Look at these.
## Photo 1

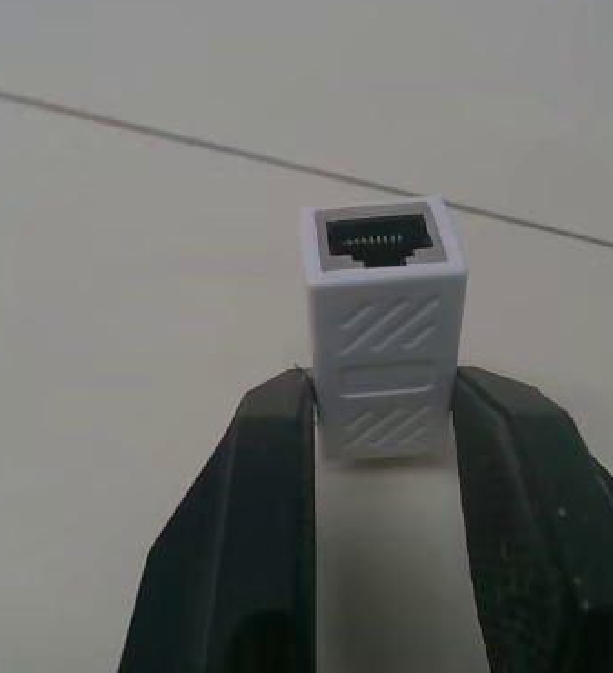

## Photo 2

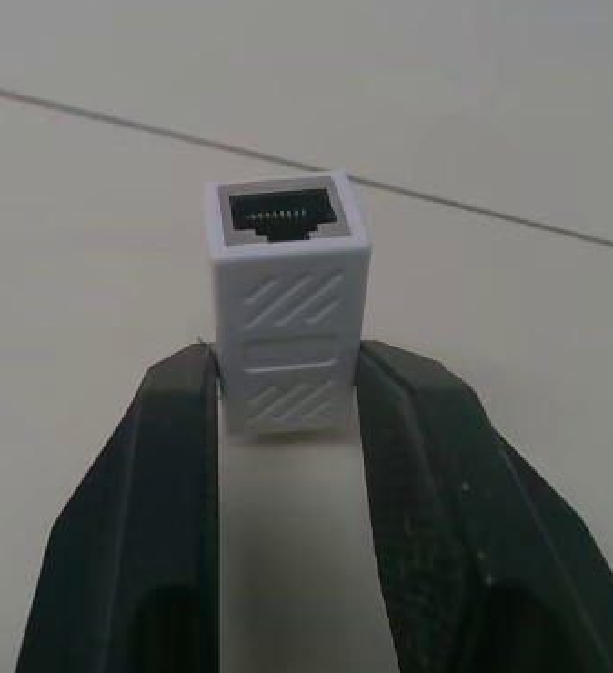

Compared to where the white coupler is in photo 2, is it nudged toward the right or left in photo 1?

Right.

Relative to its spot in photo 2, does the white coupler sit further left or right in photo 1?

Right.

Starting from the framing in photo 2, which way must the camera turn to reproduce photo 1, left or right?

Left.

